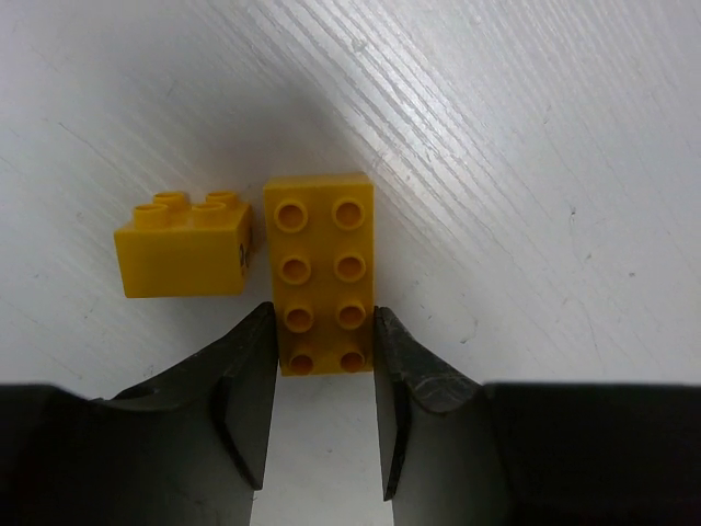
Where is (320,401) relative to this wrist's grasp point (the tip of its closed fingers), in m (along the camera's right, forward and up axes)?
(-0.003, 0.022, -0.037)

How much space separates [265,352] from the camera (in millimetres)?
117

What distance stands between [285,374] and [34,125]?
10.9 centimetres

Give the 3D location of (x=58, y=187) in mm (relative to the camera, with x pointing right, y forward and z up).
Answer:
(-90, 136, 25)

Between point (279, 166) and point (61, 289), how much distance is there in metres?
0.09

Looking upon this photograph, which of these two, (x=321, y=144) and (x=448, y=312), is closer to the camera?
(x=321, y=144)

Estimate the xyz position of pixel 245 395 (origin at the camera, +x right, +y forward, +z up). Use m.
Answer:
(-0.021, 0.095, -0.028)

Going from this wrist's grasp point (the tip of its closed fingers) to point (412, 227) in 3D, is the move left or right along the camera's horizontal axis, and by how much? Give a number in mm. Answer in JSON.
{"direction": "right", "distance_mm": 29}

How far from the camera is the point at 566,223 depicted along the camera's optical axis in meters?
0.15

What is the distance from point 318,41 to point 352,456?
0.521ft

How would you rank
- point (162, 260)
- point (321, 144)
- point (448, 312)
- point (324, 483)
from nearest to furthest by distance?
point (162, 260)
point (321, 144)
point (448, 312)
point (324, 483)

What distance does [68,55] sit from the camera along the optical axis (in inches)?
4.83

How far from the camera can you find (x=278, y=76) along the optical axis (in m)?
0.13

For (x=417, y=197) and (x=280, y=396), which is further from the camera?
(x=280, y=396)

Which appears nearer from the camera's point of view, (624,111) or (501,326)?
(624,111)

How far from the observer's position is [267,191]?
0.12 meters

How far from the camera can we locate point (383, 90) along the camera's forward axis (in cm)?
13.2

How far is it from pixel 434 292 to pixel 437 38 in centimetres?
8.3

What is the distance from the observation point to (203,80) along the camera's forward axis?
0.13 m

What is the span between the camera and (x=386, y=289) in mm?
156

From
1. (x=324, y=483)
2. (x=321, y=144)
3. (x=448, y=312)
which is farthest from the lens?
(x=324, y=483)

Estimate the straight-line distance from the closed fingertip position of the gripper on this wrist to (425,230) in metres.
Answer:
0.04

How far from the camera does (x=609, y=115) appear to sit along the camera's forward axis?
0.14 meters

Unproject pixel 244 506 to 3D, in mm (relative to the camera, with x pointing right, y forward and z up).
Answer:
(-22, 96, -54)

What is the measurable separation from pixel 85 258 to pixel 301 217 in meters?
0.08

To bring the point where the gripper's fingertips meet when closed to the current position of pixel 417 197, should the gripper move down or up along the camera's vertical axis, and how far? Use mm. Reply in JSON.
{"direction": "up", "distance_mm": 40}
